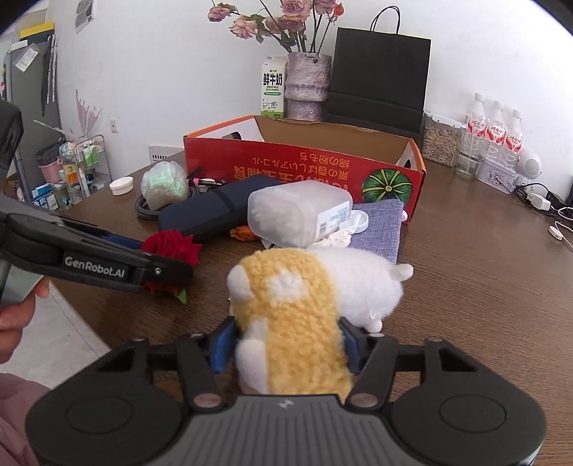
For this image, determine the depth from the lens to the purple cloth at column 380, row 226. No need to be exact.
Around 27 cm

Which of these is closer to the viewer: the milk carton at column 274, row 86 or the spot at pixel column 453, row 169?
The spot at pixel column 453, row 169

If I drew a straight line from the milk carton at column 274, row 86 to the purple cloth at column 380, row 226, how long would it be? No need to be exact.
Around 66 cm

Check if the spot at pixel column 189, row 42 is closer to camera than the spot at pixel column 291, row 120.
Nope

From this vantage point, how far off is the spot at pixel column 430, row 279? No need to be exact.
Around 23 cm

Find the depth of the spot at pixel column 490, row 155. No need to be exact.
Around 54 cm

